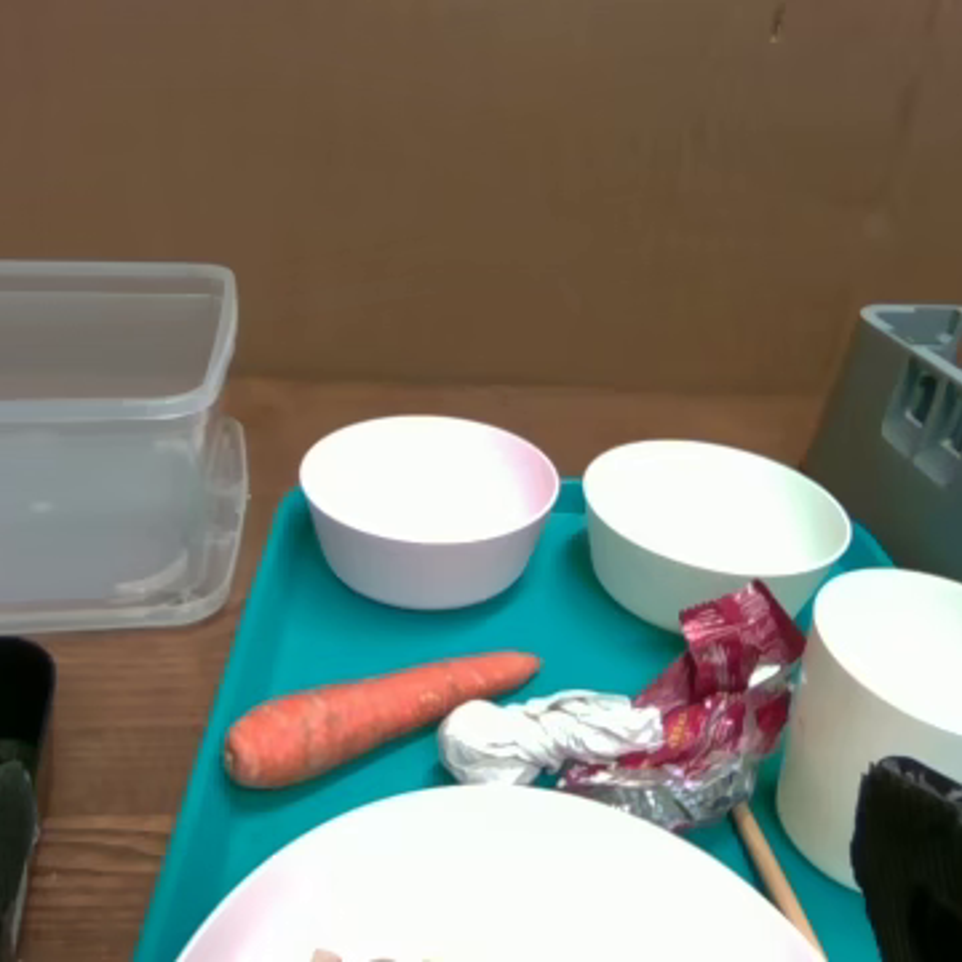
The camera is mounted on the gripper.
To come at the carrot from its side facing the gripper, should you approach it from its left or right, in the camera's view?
Right.

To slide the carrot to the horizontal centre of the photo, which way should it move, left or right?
Right.

